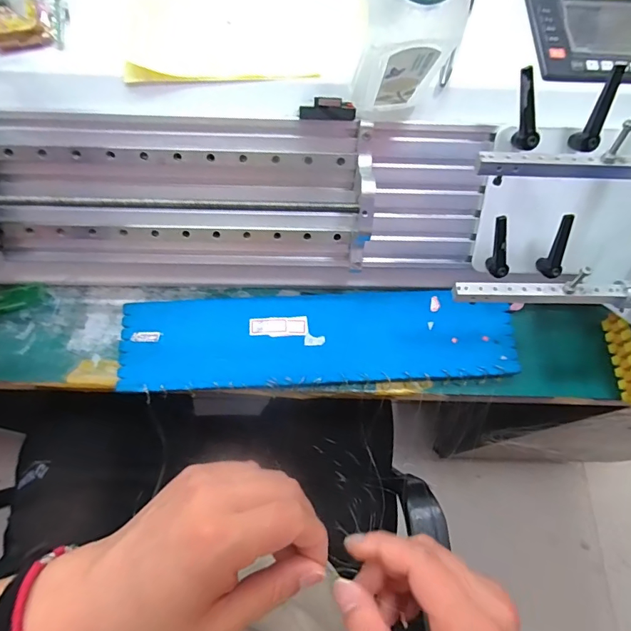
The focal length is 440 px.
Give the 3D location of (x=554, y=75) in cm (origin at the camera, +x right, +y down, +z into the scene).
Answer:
(19.6, -19.7, 36.4)

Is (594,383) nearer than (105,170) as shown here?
No

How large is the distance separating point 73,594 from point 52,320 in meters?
0.245

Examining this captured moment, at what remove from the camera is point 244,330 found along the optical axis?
1.267ft

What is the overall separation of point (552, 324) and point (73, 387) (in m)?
0.447

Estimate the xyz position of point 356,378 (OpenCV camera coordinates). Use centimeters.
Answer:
(3.5, 5.4, 37.6)

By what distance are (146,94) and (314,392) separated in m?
0.276

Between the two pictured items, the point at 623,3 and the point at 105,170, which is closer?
the point at 105,170

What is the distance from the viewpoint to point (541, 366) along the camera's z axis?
0.407 metres

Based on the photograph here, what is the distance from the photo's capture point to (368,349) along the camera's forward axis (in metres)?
0.385

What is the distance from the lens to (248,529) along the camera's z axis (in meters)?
0.224

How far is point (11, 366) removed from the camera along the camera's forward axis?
0.392m

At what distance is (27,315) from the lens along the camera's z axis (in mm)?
403

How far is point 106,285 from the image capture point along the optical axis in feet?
1.374

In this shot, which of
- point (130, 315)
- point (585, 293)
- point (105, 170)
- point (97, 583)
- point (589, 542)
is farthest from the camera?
point (589, 542)

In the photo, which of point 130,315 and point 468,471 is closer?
point 130,315

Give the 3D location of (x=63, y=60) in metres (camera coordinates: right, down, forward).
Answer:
(-0.196, -0.199, 0.343)

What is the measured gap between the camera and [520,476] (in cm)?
102.3

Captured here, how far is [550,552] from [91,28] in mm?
1244

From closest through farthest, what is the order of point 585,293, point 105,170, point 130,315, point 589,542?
point 585,293
point 105,170
point 130,315
point 589,542

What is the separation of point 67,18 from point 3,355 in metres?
0.287

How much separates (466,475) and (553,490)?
0.212 m

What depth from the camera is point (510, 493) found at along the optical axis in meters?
1.021
